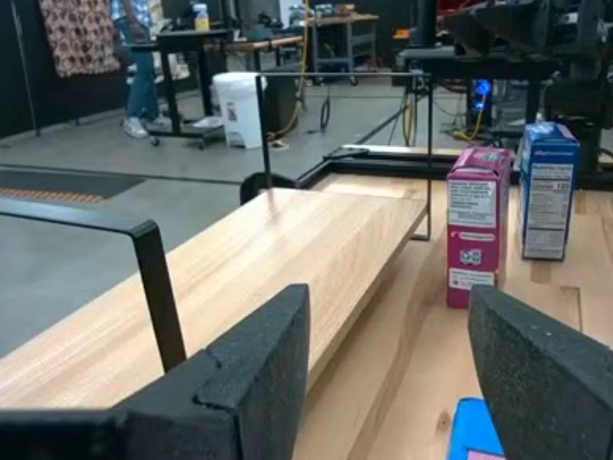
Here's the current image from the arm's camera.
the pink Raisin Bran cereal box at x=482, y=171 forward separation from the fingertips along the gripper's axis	284 mm
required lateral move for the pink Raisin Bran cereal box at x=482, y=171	right
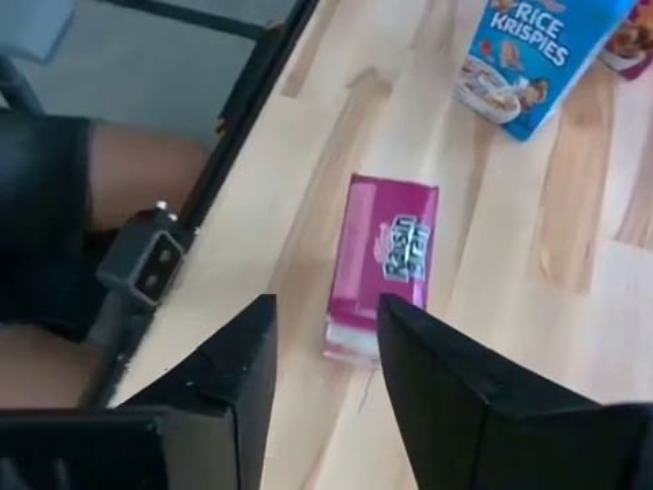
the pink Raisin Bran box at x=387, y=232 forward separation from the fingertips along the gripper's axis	84 mm
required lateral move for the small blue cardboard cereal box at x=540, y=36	right
